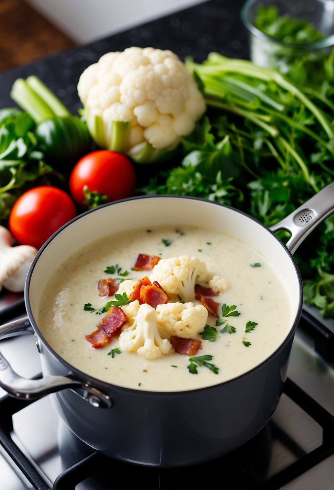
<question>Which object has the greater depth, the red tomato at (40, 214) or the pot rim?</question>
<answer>the red tomato</answer>
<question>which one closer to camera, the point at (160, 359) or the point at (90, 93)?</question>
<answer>the point at (160, 359)</answer>
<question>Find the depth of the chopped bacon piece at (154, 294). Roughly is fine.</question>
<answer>approx. 692 mm</answer>
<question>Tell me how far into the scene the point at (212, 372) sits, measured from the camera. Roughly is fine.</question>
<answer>approx. 650 mm</answer>
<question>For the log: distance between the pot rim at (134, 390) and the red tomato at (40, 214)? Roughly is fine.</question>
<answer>approx. 339 mm</answer>
